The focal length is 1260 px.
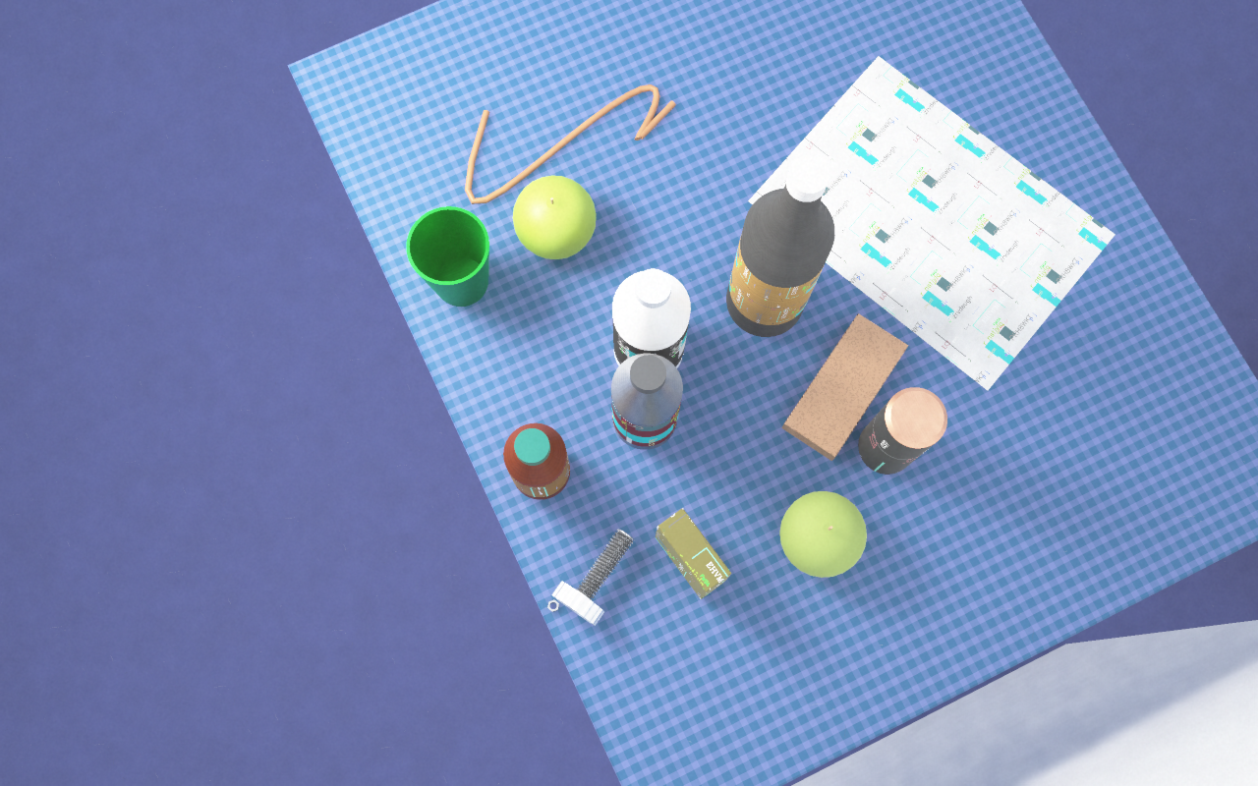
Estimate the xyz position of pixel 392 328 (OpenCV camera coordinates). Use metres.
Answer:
(-0.410, -0.112, 2.181)

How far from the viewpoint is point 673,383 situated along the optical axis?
1.066m

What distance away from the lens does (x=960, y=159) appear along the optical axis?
1.261 m

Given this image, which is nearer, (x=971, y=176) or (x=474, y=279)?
(x=474, y=279)

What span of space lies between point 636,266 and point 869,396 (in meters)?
0.258

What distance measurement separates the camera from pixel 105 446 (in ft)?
6.988

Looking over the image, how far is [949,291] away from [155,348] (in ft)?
4.828

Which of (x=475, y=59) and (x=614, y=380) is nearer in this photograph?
(x=614, y=380)

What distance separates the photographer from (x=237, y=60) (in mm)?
2301

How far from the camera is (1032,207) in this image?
1.249 metres

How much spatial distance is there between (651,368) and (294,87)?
1.503 metres

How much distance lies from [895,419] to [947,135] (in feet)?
1.190

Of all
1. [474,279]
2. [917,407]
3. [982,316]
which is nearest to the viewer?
[917,407]

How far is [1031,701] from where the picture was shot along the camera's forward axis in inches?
65.01

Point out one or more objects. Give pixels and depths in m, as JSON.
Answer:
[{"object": "bottle", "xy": [651, 316], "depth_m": 1.054}]

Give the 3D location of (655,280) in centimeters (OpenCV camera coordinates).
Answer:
(2.1, -9.2, 103.2)

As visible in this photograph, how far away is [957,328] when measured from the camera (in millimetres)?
1219

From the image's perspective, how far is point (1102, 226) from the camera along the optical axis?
124.5 centimetres
